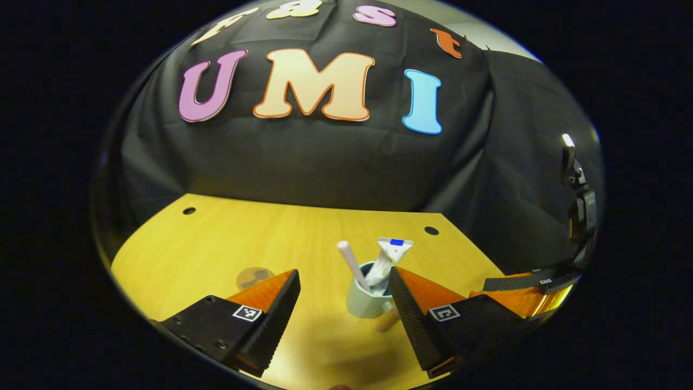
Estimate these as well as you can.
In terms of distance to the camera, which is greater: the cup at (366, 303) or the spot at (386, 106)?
The spot at (386, 106).
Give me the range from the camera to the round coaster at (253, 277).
Approx. 28.8 cm.
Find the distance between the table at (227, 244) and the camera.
Approx. 35.1 cm.
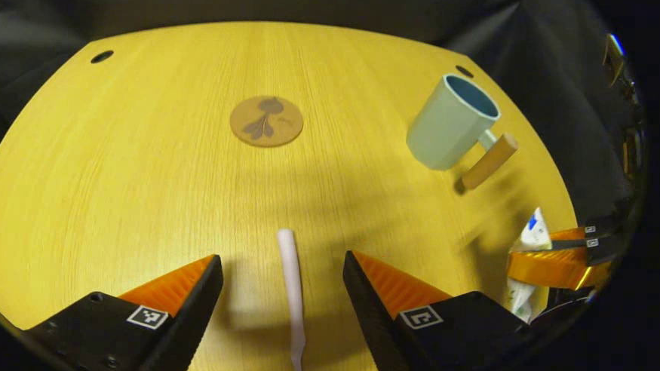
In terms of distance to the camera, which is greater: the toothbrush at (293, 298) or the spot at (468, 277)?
The spot at (468, 277).
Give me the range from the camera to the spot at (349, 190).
Approx. 22.0 cm.
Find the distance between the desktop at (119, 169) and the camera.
Approx. 16.8 cm.
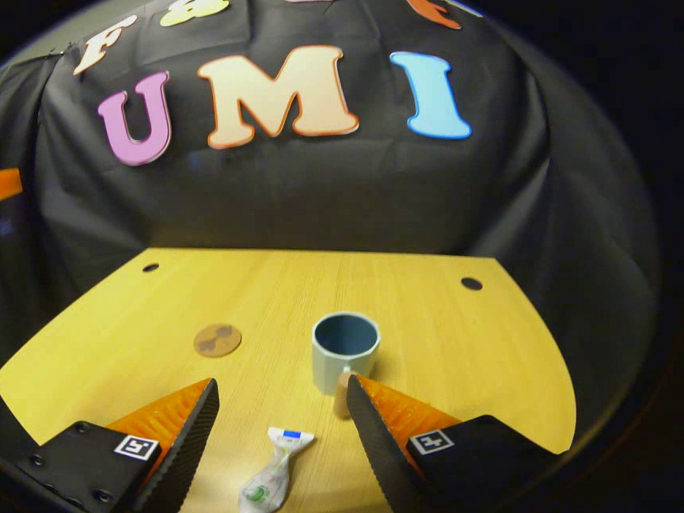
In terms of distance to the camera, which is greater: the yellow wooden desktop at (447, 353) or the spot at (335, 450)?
The yellow wooden desktop at (447, 353).
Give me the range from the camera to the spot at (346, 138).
Approx. 59.2 cm.
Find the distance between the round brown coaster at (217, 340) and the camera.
Approx. 41.0 cm.
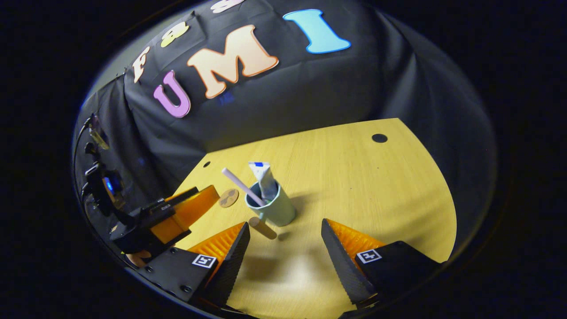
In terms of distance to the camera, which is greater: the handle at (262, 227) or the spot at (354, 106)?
The spot at (354, 106).
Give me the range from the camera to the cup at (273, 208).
Approx. 25.3 cm.
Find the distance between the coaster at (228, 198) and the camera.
Approx. 44.4 cm.
